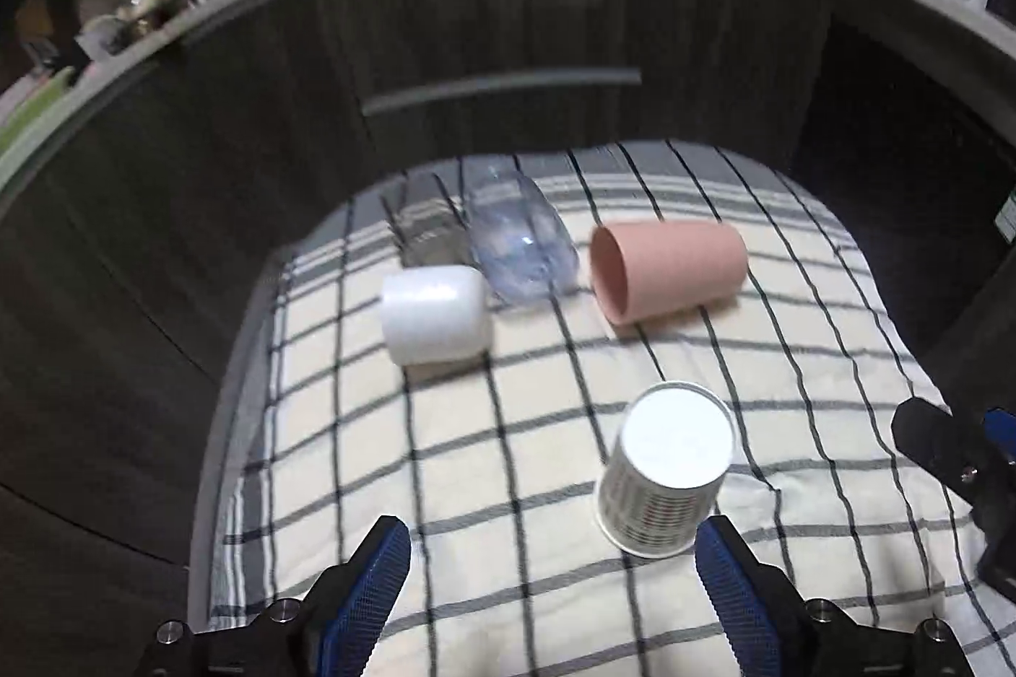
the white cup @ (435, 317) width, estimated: 6.7 cm.
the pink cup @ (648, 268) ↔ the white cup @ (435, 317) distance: 13.9 cm.
